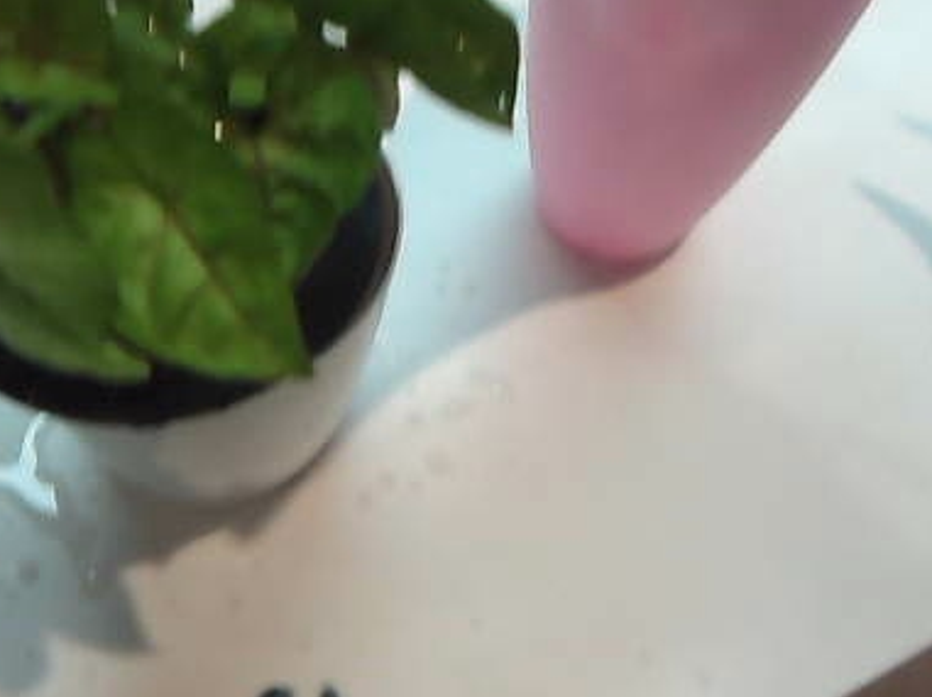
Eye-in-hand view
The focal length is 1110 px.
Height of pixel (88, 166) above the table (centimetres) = 21.5
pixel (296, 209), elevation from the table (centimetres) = 20.6
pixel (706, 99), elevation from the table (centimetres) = 13.1
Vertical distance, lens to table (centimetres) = 39.1
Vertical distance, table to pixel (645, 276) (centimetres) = 0.0
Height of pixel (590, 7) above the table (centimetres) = 15.2
